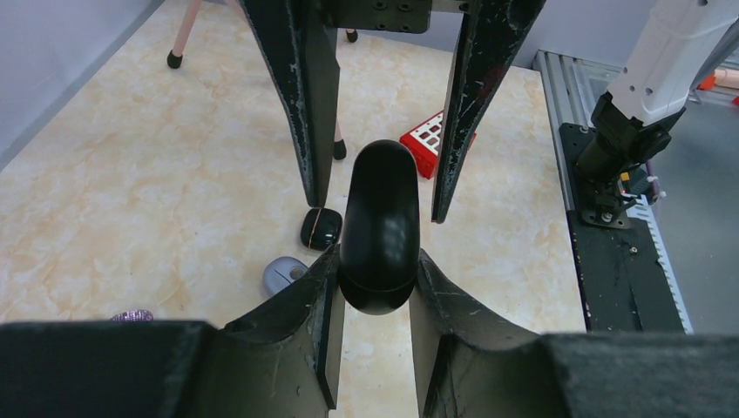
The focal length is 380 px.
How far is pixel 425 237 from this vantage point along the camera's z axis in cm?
46.9

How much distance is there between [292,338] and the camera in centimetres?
6.2

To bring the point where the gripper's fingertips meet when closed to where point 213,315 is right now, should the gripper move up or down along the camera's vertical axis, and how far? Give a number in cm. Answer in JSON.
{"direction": "down", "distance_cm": 8.9}

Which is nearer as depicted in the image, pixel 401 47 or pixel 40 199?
pixel 40 199

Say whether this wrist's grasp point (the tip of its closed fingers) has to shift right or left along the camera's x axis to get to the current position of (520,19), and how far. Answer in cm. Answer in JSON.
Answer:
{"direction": "right", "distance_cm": 3.8}

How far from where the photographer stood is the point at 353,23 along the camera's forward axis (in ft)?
0.508

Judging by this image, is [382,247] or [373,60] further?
[373,60]

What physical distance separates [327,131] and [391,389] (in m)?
0.301

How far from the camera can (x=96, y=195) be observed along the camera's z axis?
439 millimetres

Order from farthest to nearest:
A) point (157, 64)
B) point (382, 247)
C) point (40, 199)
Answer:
point (157, 64), point (40, 199), point (382, 247)

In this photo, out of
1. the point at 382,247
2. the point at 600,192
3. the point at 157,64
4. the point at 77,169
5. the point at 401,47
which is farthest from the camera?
the point at 401,47

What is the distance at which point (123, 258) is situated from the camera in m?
0.401

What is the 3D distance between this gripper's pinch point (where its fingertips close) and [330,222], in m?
0.292

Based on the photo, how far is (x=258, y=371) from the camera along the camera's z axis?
48 millimetres

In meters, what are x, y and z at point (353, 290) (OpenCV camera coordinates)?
(-0.006, 0.023, 0.107)

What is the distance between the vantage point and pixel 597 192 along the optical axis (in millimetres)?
532

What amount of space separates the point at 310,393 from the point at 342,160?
461 mm

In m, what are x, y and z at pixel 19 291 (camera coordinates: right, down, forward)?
(-0.352, 0.081, 0.368)

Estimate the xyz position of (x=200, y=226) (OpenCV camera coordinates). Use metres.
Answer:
(-0.203, 0.021, 0.434)

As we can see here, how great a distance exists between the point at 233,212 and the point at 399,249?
385 mm

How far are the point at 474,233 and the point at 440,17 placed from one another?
1.499ft

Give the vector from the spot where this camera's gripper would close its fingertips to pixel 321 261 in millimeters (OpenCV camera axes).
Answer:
(-18, -2, -25)

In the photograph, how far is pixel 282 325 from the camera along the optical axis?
0.074 meters

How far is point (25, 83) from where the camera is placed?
491 millimetres

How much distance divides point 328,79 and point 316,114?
1.9cm

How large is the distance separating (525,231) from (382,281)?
436 millimetres

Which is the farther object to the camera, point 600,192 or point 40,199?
point 600,192
